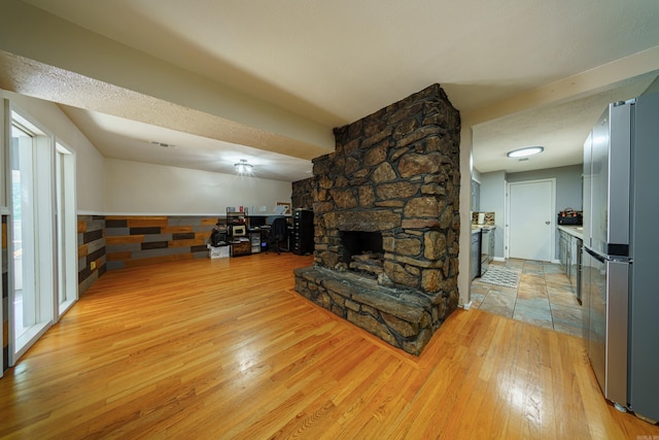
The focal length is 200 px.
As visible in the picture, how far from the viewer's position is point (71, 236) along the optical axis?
2.32m

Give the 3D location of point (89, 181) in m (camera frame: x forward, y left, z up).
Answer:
(2.91, 3.52, 0.56)

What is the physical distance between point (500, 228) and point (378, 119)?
465cm

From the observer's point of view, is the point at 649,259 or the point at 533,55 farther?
the point at 533,55

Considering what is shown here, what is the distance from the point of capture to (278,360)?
1.43 meters

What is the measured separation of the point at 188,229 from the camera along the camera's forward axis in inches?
182

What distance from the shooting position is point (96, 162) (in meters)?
3.26

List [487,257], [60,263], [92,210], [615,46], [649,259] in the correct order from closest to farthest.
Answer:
[649,259] < [615,46] < [60,263] < [92,210] < [487,257]

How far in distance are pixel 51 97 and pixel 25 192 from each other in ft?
3.42

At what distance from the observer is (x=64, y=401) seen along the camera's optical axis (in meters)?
1.11

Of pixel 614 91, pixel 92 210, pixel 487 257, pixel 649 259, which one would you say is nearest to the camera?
pixel 649 259

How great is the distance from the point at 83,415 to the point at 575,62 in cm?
375

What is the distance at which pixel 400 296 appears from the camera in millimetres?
1787

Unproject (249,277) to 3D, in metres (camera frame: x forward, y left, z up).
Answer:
(3.31, 1.33, -0.96)

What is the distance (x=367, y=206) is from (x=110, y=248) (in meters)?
4.84

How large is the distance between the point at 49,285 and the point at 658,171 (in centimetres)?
434

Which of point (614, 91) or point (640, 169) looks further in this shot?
point (614, 91)

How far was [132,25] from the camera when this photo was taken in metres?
1.17

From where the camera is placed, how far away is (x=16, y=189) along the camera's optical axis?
1741 millimetres

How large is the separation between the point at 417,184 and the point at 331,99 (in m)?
1.16

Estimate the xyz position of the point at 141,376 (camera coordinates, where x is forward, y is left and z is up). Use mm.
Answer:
(1282, 1212, -1009)

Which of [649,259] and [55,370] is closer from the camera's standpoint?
[649,259]

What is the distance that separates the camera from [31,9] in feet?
3.51
